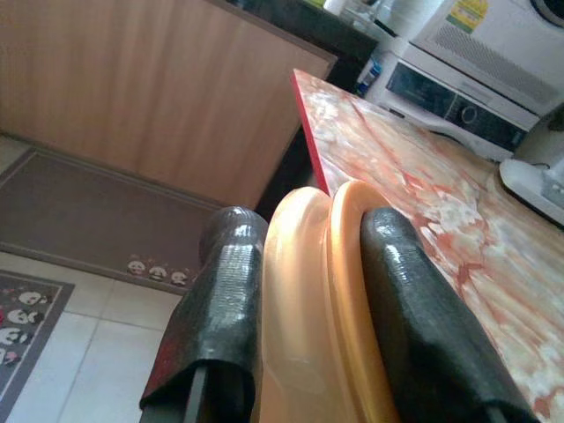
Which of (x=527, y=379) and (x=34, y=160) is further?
(x=34, y=160)

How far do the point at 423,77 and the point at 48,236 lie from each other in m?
1.168

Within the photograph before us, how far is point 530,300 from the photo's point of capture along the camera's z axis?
0.439 m

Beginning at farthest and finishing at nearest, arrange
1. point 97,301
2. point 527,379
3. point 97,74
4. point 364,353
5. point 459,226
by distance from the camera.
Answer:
point 97,74 → point 97,301 → point 459,226 → point 527,379 → point 364,353

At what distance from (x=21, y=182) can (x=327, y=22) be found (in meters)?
1.033

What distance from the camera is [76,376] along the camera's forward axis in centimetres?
80.2

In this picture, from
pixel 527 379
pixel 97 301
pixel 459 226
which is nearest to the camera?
pixel 527 379

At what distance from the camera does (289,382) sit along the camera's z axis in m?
0.066

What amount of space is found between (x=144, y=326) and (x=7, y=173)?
2.142 feet

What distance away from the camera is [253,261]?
0.245ft

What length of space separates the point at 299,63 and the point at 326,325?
3.674 feet

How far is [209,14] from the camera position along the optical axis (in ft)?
3.270

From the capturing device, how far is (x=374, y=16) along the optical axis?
1.112 m

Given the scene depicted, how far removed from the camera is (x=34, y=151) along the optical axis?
119.8cm

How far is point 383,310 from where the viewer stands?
0.218ft

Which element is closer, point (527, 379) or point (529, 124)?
point (527, 379)

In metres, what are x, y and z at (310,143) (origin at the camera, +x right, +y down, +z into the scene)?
(0.037, -0.100, 0.528)

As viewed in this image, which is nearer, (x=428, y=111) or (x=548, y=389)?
(x=548, y=389)

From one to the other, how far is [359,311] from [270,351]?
0.062 ft

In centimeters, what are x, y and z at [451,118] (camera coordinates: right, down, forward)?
(51.3, -28.5, 109.9)

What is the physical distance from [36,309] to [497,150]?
141.9 cm

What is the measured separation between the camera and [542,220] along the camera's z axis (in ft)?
2.532

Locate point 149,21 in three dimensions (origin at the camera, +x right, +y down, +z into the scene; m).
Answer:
(-0.387, -0.535, 1.001)
